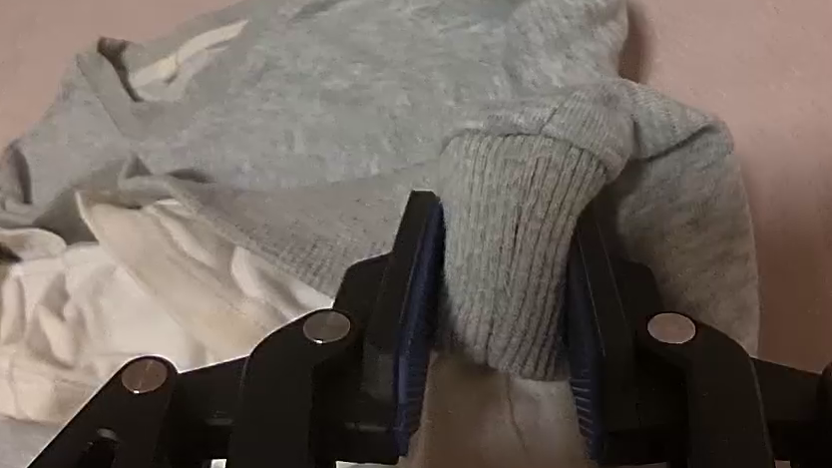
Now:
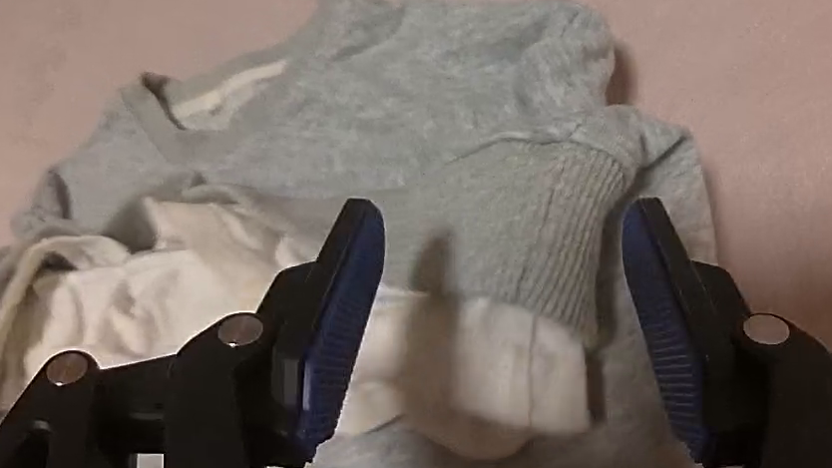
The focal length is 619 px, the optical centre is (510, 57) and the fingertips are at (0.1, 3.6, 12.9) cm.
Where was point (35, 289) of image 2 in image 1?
out of view
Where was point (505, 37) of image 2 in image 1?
out of view
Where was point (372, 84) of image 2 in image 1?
[338, 48]
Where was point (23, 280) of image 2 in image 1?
out of view
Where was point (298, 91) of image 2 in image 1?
[257, 56]
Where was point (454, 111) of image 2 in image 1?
[432, 81]
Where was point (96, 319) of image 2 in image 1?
[29, 318]
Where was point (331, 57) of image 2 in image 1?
[294, 16]
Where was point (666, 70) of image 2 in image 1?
[690, 36]
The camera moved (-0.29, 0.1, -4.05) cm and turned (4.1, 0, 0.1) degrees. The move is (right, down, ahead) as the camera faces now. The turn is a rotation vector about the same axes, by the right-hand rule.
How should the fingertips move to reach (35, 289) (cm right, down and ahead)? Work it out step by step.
Match in image 1: out of view, so can't triangulate
Depth ≈ 18.3 cm
Right of the camera ≈ -19.3 cm
Down from the camera ≈ 9.5 cm
From the fingertips = (right, down, depth) - fingertips = (-19.3, 9.5, 18.3) - (0.1, 3.6, 12.9) = (-19.4, 5.9, 5.4) cm
Is that point where the fingertips would close? no
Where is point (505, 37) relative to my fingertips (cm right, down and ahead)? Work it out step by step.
Match in image 1: out of view, so can't triangulate
Depth ≈ 23.4 cm
Right of the camera = (x - centre x) · depth / focal length = (505 - 510) · 23.4 / 619 = -0.2 cm
Down from the camera = (y - centre y) · depth / focal length = (37 - 57) · 23.4 / 619 = -0.8 cm
From the fingertips = (right, down, depth) - fingertips = (-0.2, -0.8, 23.4) - (0.1, 3.6, 12.9) = (-0.3, -4.4, 10.5) cm
Is that point where the fingertips would close? no
